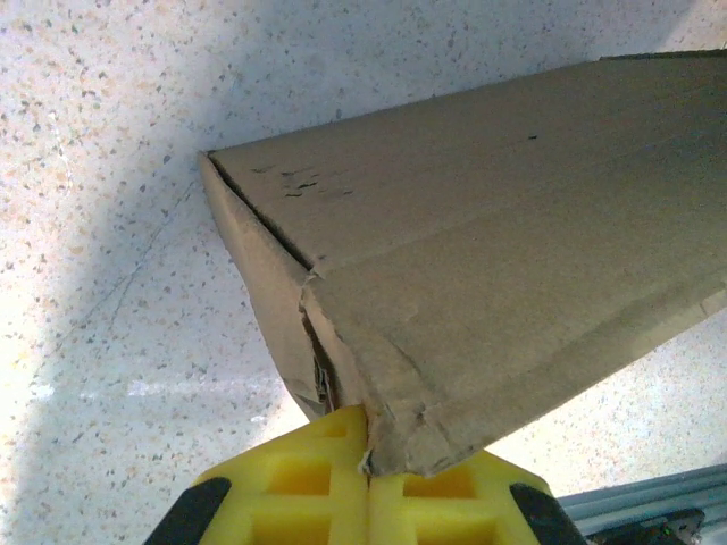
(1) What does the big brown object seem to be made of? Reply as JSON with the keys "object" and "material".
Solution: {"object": "brown box", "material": "cardboard"}
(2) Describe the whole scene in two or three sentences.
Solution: A worn brown box lies on a pale speckled surface, with its near corner creased and torn. Two yellow gripper fingers reach in from the bottom of the photo and meet at that corner. A grey rail-like object is partly visible at the lower right.
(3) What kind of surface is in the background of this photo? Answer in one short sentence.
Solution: It is a pale, speckled surface that looks like terrazzo or stone.
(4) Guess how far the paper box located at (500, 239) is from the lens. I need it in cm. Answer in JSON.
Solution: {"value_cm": 10.7}
